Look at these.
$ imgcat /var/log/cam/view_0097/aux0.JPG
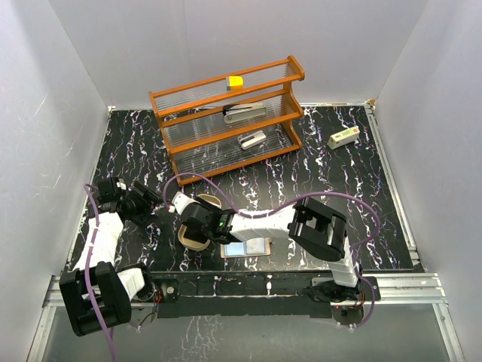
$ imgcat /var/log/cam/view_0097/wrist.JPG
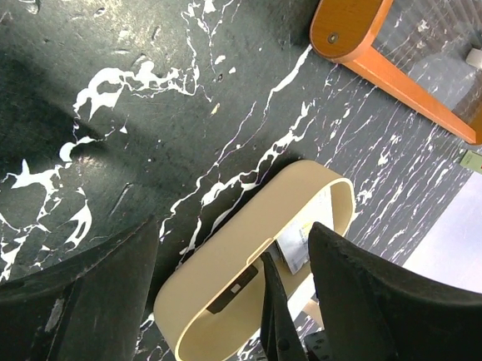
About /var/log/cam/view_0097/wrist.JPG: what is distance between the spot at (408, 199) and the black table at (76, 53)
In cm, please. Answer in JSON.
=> {"value_cm": 55.2}
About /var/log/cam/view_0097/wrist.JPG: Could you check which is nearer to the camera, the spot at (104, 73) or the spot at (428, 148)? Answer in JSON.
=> {"value": "spot at (104, 73)"}
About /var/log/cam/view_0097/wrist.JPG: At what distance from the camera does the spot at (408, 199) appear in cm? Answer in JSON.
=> {"value_cm": 55.1}
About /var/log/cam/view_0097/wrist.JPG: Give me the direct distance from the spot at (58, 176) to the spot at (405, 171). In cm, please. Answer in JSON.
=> {"value_cm": 45.7}
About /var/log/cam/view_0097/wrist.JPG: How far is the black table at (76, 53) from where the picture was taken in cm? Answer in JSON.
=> {"value_cm": 13.3}
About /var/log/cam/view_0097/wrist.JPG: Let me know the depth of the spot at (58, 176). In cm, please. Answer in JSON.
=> {"value_cm": 15.4}
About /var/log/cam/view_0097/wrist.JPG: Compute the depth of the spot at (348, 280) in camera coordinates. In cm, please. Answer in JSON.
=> {"value_cm": 9.3}
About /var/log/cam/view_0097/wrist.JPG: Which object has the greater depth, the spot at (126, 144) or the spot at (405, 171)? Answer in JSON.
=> {"value": "spot at (405, 171)"}
